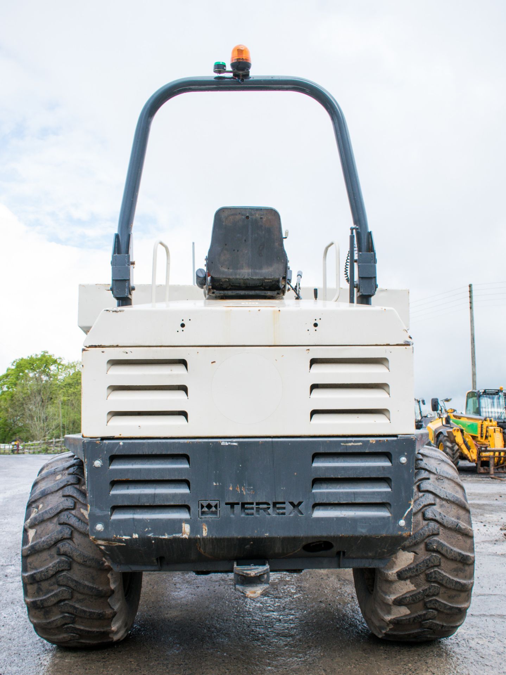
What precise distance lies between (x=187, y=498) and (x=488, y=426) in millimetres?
13649

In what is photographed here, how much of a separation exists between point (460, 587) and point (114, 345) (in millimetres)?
2208

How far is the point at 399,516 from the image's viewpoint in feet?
8.98

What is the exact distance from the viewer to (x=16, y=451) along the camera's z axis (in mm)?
42562

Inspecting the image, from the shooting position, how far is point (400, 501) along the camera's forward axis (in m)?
2.74

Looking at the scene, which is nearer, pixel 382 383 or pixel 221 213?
pixel 382 383

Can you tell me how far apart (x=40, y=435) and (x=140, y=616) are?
53.9m

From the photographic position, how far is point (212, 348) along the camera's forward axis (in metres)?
2.70

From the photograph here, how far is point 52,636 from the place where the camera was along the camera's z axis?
3.19 meters

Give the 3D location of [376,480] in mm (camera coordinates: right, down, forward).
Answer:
(587, 678, 2760)

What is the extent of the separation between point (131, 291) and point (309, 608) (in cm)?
264

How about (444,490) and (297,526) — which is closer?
(297,526)

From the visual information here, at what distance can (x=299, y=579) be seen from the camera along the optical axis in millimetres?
5098

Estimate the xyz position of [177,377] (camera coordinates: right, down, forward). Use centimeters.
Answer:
(-35, 18, 269)

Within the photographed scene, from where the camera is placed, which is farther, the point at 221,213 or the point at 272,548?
the point at 221,213

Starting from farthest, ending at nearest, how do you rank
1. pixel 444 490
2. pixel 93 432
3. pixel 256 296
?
pixel 256 296 > pixel 444 490 > pixel 93 432

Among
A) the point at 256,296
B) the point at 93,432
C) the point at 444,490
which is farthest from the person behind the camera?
the point at 256,296

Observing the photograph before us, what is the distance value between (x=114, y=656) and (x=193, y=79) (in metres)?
3.63

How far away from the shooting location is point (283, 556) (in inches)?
114

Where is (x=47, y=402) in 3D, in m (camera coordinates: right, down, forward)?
(-20.66, 6.52, 58.38)

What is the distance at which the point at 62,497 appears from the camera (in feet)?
10.4

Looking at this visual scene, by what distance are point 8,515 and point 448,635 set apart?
694 cm

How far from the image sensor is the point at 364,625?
12.6 ft
